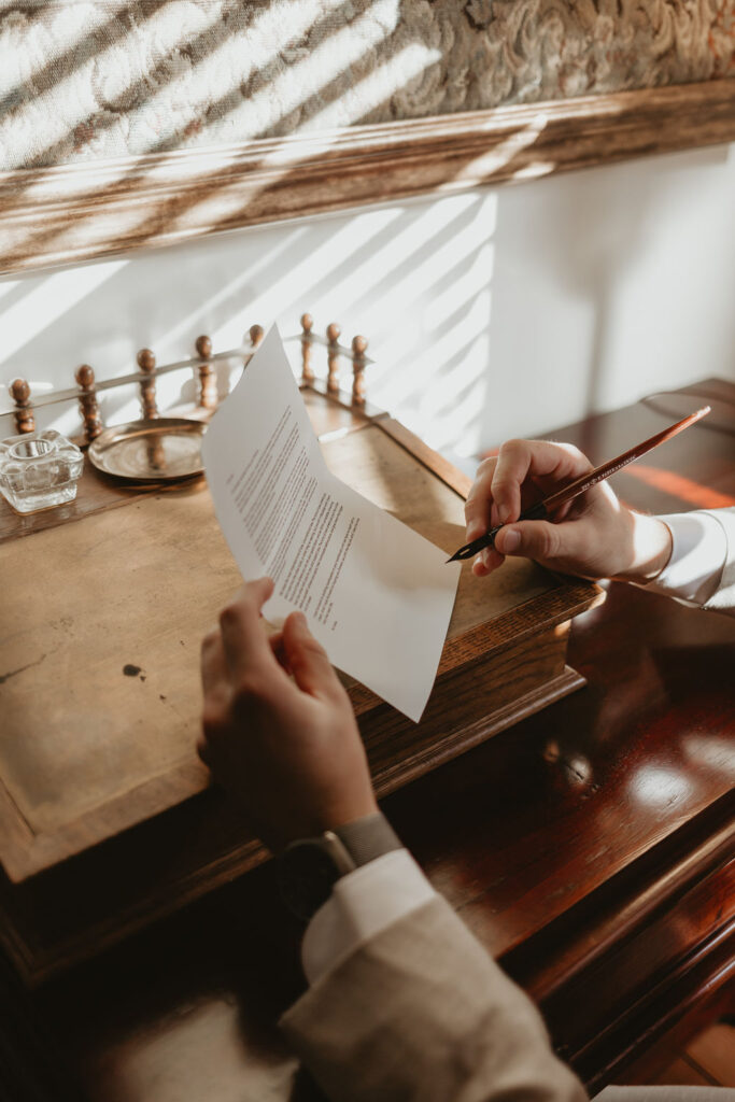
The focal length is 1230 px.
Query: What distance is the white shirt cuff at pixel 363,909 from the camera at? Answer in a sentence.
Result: Seen from the camera, the white shirt cuff at pixel 363,909 lies at a depth of 59.2 cm.
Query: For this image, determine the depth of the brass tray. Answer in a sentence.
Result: From where the picture was taken, the brass tray is about 97.7 cm away.
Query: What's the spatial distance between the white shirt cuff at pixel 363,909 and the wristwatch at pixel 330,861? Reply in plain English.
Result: Straight-line distance, the white shirt cuff at pixel 363,909 to the wristwatch at pixel 330,861: 2.8 cm.
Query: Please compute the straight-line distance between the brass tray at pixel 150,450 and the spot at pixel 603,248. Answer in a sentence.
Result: The distance separating the brass tray at pixel 150,450 and the spot at pixel 603,248 is roughly 60.2 cm.
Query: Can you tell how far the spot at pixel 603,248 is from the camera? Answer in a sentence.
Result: Measured from the camera, the spot at pixel 603,248 is 132.3 cm away.
